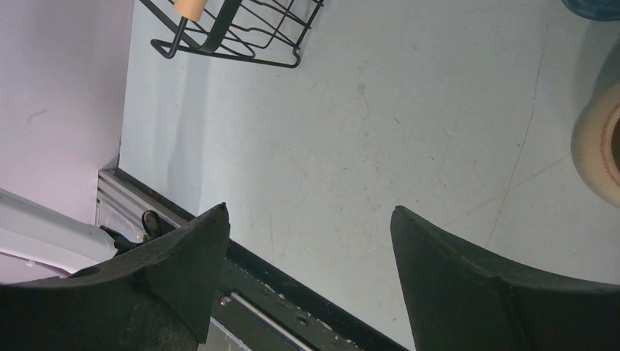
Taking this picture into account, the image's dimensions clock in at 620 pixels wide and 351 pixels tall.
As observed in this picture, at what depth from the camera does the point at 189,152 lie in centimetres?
53.6

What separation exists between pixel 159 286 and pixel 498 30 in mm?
334

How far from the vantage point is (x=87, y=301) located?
5.5cm

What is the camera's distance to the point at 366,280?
38.1 cm

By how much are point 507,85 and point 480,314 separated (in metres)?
0.28

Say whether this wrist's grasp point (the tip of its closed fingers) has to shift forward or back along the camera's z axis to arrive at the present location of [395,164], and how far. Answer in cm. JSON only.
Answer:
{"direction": "forward", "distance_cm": 19.9}

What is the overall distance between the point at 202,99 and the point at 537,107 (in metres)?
0.45

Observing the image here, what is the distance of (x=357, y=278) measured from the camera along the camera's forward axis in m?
0.39

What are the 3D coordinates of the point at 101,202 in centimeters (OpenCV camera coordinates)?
(-48.2, 6.2, 71.5)

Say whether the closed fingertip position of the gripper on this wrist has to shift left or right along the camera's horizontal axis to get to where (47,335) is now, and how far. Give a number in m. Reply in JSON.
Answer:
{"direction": "left", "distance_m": 0.042}

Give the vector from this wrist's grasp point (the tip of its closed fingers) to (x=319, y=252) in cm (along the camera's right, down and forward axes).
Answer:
(1.1, 8.4, 26.4)

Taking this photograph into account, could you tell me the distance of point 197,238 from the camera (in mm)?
107

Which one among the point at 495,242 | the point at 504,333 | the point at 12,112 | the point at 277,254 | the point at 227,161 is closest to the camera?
the point at 504,333

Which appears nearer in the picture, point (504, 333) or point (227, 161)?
point (504, 333)

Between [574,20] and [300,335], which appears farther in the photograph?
[300,335]

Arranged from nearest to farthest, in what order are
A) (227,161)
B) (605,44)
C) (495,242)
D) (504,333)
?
(504,333)
(605,44)
(495,242)
(227,161)

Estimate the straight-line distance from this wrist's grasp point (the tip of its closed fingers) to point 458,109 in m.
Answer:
0.23

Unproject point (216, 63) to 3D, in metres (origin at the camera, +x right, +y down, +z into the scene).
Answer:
(-0.149, -0.172, 0.483)

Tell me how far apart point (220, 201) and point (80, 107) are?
15.60 inches

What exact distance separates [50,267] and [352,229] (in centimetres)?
38.7

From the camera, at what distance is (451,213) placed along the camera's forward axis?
0.32 meters

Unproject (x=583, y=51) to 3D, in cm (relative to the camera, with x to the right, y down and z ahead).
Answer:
(22.2, -10.2, 25.5)

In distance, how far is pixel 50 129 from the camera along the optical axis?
2.002 ft

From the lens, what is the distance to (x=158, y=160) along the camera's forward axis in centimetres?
58.7

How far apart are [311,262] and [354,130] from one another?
7.23 inches

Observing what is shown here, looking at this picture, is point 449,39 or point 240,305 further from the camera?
point 240,305

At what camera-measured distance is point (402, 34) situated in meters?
0.33
